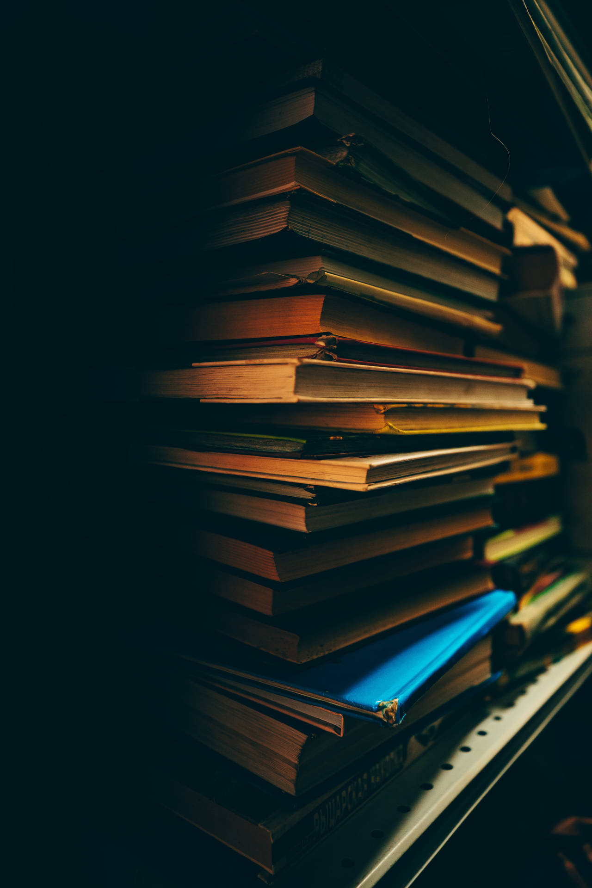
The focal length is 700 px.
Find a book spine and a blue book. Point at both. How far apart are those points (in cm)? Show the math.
Book spine: at (350, 798), depth ≈ 38.5 cm
Blue book: at (374, 662), depth ≈ 37.1 cm
Difference across the image ≈ 8.1 cm
Depth difference = 38.5 − 37.1 = 1.4 cm
Total distance = √(difference across the image² + depth difference²) = √(8.1² + 1.4²) = 8.2 cm
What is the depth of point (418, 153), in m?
0.420
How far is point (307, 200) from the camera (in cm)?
35.4
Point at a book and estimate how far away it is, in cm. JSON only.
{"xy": [329, 385], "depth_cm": 35.1}
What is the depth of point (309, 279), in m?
0.354
